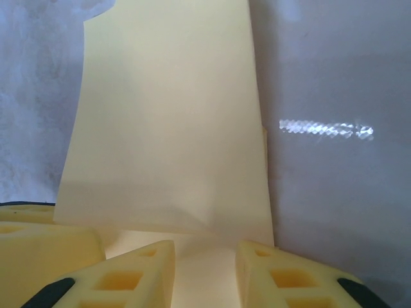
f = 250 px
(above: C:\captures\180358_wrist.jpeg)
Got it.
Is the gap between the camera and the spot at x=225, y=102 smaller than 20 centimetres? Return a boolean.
True
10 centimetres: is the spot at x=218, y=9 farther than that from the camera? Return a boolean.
False
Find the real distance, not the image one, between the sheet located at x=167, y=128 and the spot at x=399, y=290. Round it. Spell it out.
Nine centimetres.
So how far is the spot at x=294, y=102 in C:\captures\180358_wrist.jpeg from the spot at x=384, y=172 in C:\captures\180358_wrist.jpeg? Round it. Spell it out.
Three centimetres.
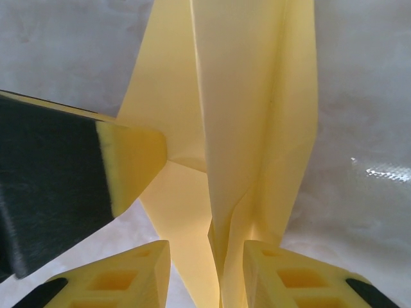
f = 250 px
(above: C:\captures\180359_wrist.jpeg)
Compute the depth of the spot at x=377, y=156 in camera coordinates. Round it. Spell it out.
Ten centimetres.
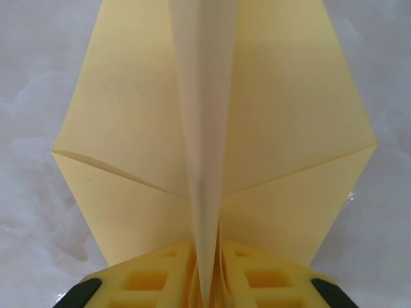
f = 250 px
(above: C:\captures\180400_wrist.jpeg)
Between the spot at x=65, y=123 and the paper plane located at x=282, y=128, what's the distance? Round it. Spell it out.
Eight centimetres.
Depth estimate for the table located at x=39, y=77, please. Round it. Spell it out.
Nine centimetres.
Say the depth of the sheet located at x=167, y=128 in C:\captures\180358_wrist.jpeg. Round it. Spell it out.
Ten centimetres.
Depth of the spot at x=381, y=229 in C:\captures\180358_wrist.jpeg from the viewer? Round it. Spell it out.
Seven centimetres.
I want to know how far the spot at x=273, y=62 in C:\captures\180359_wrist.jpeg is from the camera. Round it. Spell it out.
Eleven centimetres.
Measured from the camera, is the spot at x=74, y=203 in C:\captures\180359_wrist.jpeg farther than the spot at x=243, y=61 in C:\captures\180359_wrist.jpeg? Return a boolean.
False
